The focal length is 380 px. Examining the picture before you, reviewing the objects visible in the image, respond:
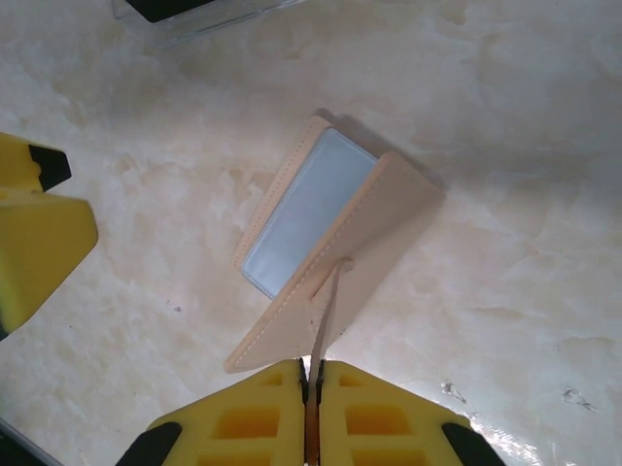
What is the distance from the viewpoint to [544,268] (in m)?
0.173

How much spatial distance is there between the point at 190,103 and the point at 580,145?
21.6 cm

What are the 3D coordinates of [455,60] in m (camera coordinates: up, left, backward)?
(0.085, -0.069, -0.183)

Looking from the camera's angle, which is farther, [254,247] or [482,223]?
[254,247]

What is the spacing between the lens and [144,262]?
0.887 ft

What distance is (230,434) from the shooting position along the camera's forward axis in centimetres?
6.8

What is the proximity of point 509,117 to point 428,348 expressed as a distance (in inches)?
4.66

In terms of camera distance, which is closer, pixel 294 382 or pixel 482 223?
pixel 294 382

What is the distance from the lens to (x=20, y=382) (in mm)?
337

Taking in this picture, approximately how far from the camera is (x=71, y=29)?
286 mm

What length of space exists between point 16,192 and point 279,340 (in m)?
0.096

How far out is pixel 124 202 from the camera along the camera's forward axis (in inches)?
10.79

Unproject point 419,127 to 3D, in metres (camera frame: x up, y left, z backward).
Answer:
(0.055, -0.054, -0.191)

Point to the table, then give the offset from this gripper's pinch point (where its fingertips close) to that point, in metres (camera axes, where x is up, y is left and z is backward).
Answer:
(505, 194), offset (0.055, -0.090, -0.084)

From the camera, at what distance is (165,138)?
0.256 meters

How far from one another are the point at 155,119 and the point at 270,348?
18.9cm

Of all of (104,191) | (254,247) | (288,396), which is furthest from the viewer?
(104,191)

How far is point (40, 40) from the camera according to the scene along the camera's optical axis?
300 millimetres

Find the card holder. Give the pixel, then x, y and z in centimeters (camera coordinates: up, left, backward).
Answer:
[309, 216], at (1.2, 0.1, -21.7)
